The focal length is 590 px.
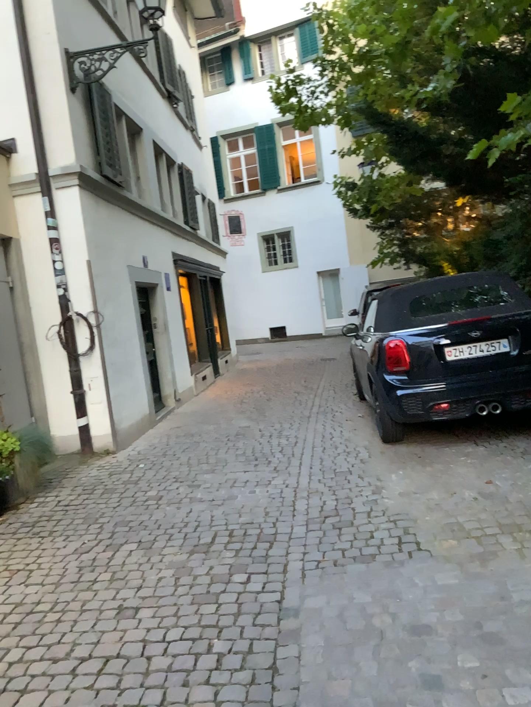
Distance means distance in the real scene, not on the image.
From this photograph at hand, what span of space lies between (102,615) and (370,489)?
2041 mm

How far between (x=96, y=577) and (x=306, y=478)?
6.16ft

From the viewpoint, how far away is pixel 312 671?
2.20 metres

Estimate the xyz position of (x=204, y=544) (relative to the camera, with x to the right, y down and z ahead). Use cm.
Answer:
(-35, 117, 350)

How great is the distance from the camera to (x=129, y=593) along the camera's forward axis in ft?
9.75

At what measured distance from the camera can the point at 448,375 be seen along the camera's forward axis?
4.95 m

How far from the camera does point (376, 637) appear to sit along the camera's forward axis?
234 cm

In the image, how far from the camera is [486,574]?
2729 millimetres

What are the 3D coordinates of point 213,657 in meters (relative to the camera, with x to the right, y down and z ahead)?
(-0.21, 1.25, 2.38)

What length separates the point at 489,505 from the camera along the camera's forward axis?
3523 millimetres

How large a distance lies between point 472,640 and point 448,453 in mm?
2520

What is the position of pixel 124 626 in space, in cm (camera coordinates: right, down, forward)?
(-63, 127, 266)

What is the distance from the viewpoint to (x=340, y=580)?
2.87m

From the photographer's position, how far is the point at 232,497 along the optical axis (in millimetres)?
4328

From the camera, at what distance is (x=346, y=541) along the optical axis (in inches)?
131
